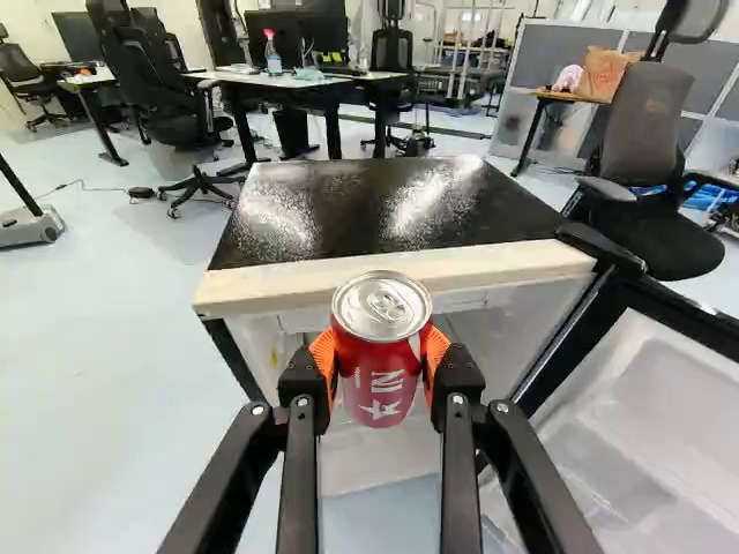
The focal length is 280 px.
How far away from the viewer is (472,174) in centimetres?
51.1

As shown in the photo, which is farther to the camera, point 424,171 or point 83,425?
point 83,425

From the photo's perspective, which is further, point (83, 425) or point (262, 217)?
point (83, 425)

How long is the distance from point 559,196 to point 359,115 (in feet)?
11.876

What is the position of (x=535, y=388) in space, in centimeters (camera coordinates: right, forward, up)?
(26.4, 46.7, -16.9)

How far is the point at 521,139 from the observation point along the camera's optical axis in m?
3.057

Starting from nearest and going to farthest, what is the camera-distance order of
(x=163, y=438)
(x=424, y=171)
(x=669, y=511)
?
(x=669, y=511) → (x=424, y=171) → (x=163, y=438)

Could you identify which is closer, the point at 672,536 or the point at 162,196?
the point at 672,536

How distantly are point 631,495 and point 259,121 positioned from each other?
5.375 m

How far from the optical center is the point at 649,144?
43.86 inches

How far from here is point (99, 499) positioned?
751mm

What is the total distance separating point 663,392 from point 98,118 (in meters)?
4.150

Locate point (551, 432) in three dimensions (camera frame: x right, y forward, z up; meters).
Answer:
(0.248, 0.396, -0.208)

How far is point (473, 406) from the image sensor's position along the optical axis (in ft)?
0.428

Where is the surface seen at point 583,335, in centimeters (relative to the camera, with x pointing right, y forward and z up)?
(27.0, 36.2, -6.1)

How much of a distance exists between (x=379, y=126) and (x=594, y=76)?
1707 mm

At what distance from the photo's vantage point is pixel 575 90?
2270 millimetres

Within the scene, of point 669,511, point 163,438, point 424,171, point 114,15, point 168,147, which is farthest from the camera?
point 168,147

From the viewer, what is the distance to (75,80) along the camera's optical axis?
199.9 cm

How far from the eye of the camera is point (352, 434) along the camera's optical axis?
75.2 centimetres

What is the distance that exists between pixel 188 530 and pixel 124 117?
6.290 metres

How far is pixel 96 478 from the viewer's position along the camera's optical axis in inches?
31.12

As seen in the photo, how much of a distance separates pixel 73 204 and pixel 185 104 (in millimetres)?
1475
